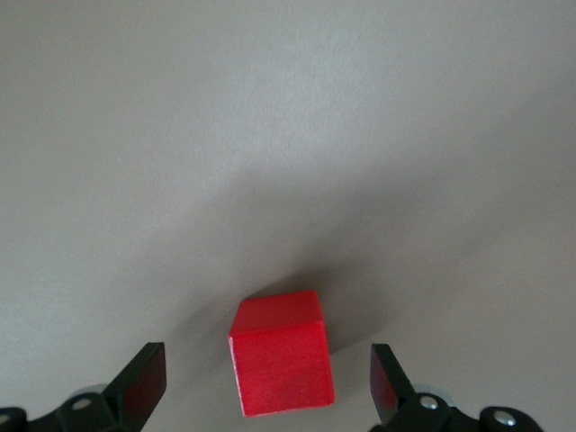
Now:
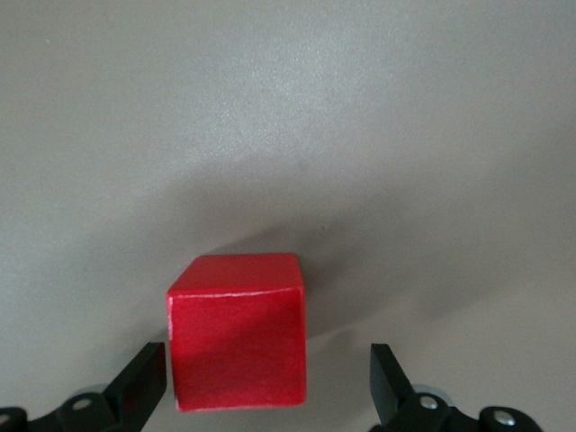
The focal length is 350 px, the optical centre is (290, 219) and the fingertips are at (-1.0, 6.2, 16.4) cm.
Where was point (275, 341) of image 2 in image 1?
[307, 361]
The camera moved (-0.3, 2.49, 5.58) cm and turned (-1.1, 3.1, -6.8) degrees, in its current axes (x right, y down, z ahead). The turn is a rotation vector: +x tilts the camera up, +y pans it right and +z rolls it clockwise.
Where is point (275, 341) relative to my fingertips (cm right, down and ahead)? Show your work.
Same point in image 1: (307, 361)
Lens distortion: small, but there's too little parallax to triangulate reliably
Estimated depth ~ 12.1 cm
Right of the camera = (x - centre x) * depth / focal length = (275 - 290) * 12.1 / 350 = -0.5 cm
Down from the camera = (y - centre y) * depth / focal length = (341 - 219) * 12.1 / 350 = 4.2 cm
From the fingertips = (right, down, depth) - fingertips = (-0.5, 4.2, 12.1) - (-1.0, 6.2, 16.4) = (0.5, -2.0, -4.3) cm
If I closed now, would that point be between the fingertips? no
